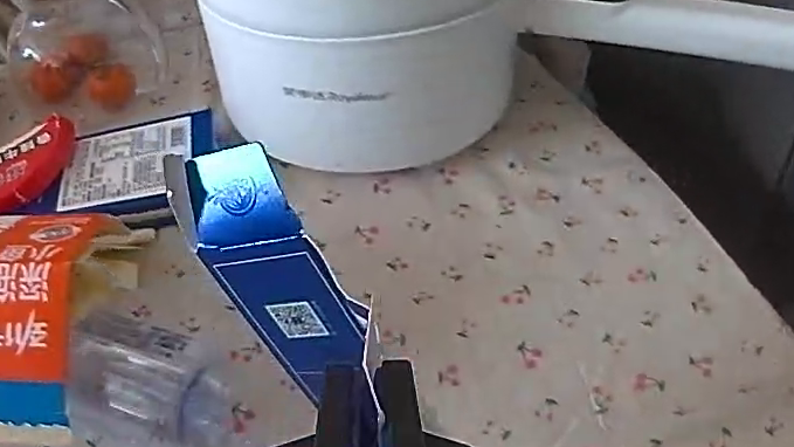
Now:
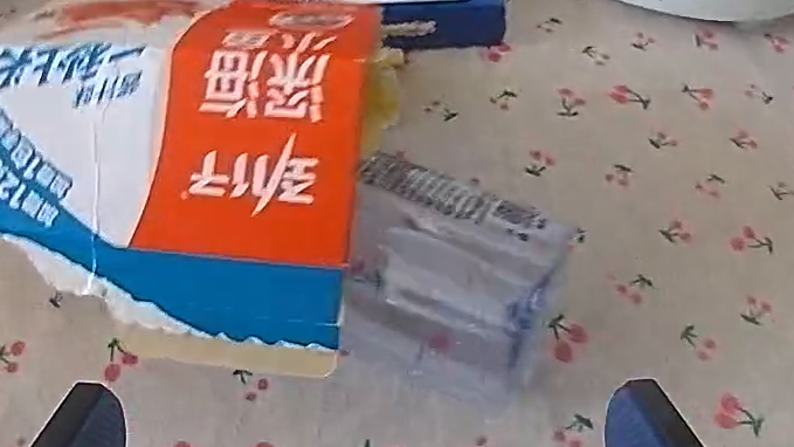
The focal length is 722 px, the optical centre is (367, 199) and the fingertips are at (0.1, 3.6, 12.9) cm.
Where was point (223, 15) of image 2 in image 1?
[7, 235]
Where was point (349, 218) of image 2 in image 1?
[65, 354]
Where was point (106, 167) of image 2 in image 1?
out of view
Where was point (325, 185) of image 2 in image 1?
[52, 337]
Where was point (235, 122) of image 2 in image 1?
[4, 304]
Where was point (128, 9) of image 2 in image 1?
out of view
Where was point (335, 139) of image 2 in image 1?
[55, 311]
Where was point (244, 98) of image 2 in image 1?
[8, 291]
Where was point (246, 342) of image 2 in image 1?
[23, 426]
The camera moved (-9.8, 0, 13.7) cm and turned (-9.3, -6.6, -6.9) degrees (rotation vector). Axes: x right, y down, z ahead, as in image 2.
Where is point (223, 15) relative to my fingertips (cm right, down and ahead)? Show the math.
Match in image 1: (7, 235)
Lens distortion: too large to triangulate
Estimated depth ≈ 21.4 cm
Right of the camera ≈ -4.4 cm
Down from the camera ≈ -5.7 cm
Offset = (right, down, depth) - fingertips = (-4.4, -5.7, 21.4) - (0.1, 3.6, 12.9) = (-4.5, -9.3, 8.5) cm
Between the fingers? no
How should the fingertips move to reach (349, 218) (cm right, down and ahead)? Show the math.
Match in image 1: (65, 354)
Lens distortion: too large to triangulate
Estimated depth ≈ 17.7 cm
Right of the camera = (x - centre x) · depth / focal length = (349 - 367) · 17.7 / 722 = -0.4 cm
Down from the camera = (y - centre y) · depth / focal length = (218 - 199) · 17.7 / 722 = 0.5 cm
Offset = (right, down, depth) - fingertips = (-0.4, 0.5, 17.7) - (0.1, 3.6, 12.9) = (-0.5, -3.1, 4.8) cm
Between the fingers? no
